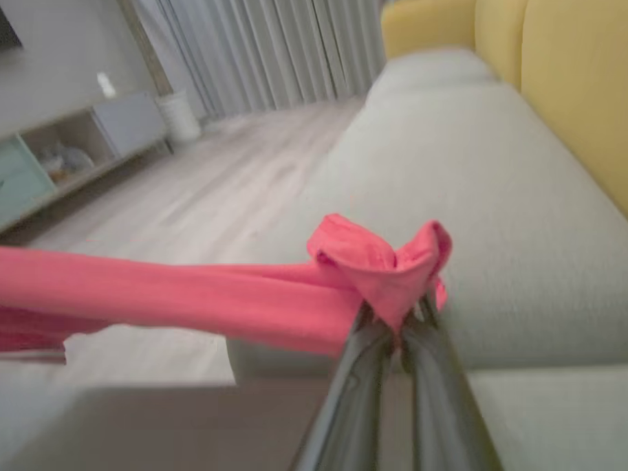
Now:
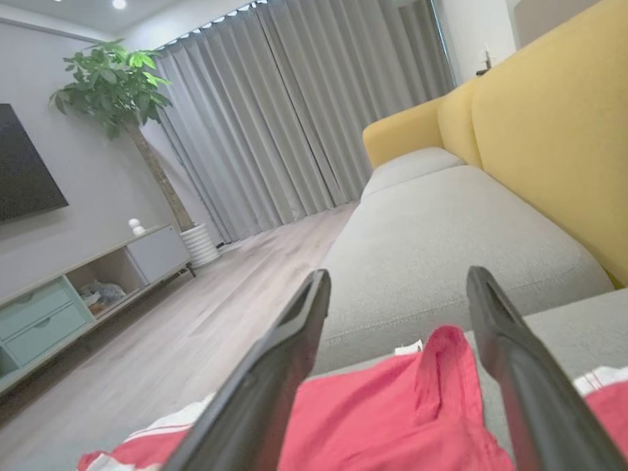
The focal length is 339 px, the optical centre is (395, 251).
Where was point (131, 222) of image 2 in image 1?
[100, 77]
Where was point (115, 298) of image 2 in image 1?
[81, 166]
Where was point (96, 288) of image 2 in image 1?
[59, 151]
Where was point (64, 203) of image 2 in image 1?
[16, 43]
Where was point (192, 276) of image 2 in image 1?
[169, 152]
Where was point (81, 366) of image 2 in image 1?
[42, 237]
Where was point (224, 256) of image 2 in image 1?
[206, 136]
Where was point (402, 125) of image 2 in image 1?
[431, 10]
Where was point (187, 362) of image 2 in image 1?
[151, 257]
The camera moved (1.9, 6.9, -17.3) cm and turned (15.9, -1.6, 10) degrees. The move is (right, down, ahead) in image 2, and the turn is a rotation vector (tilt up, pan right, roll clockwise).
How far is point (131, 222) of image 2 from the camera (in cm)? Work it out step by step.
Match in image 1: (100, 77)
Lens distortion: too large to triangulate
Depth by eye ≈ 261.1 cm
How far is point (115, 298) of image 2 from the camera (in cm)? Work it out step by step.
Match in image 1: (81, 166)
Lens distortion: too large to triangulate
Depth by eye ≈ 227.5 cm
